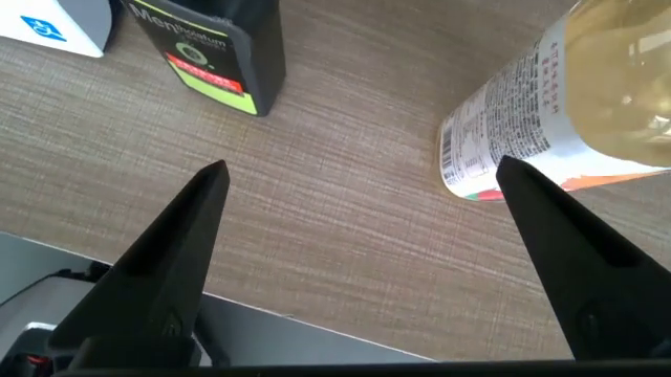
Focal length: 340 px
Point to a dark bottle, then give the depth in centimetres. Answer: <215, 52>, 16.2 cm
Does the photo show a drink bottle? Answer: yes
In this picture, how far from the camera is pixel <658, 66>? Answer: 10.0 cm
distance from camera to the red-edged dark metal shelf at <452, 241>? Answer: not found
